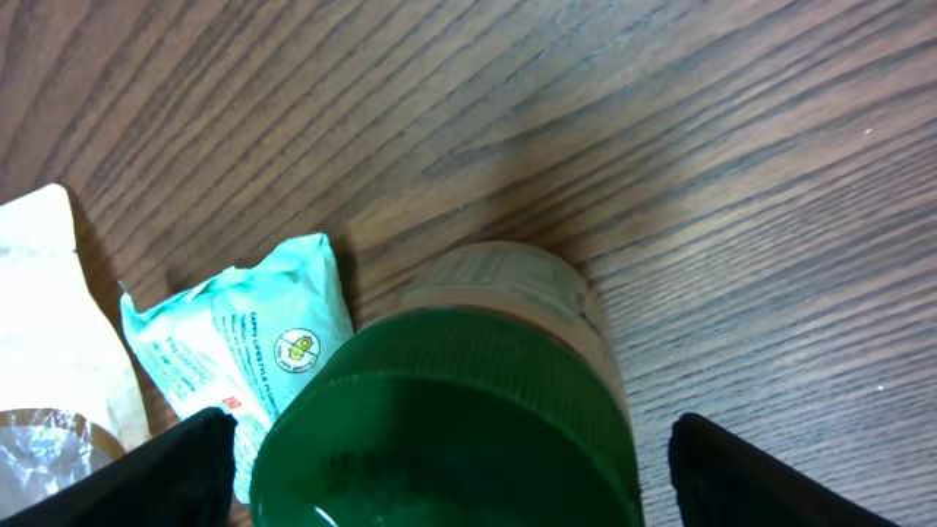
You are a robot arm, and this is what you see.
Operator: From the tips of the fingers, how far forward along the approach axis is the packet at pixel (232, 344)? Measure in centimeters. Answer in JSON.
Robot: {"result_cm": 4}
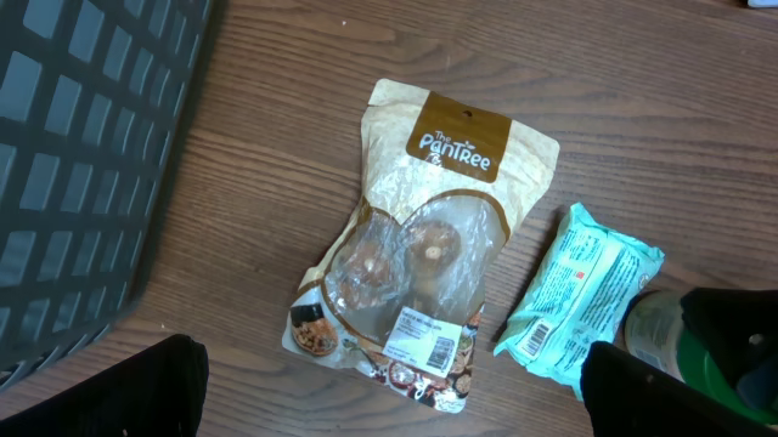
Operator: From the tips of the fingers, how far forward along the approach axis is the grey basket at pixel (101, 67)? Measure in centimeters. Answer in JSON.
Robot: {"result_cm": 13}
